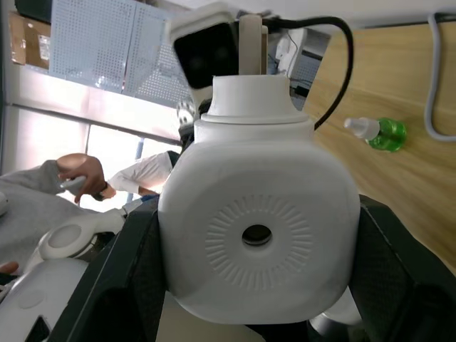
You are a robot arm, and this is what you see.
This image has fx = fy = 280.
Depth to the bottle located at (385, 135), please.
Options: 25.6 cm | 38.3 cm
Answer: 38.3 cm
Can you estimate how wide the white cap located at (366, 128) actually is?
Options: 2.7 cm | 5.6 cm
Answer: 2.7 cm
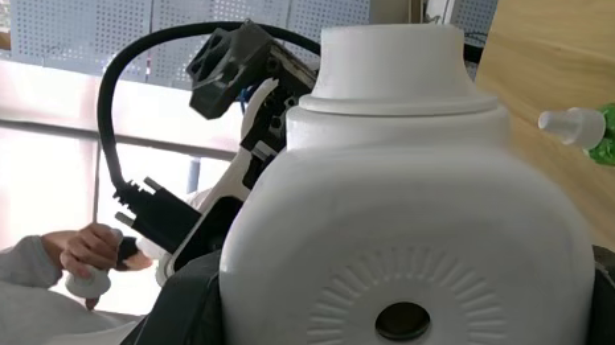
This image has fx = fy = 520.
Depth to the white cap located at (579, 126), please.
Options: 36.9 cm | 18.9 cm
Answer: 36.9 cm
